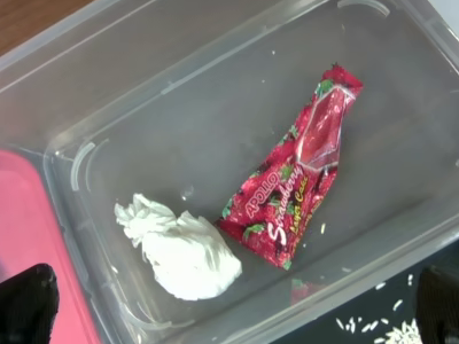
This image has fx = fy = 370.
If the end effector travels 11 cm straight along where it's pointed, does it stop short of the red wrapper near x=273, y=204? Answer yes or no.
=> yes
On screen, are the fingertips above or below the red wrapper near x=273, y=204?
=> below
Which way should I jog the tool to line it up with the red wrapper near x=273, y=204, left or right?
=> right
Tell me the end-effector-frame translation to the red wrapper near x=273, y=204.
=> 2.4 cm right; 6.4 cm down; 13.3 cm forward
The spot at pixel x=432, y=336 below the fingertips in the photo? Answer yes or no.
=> yes
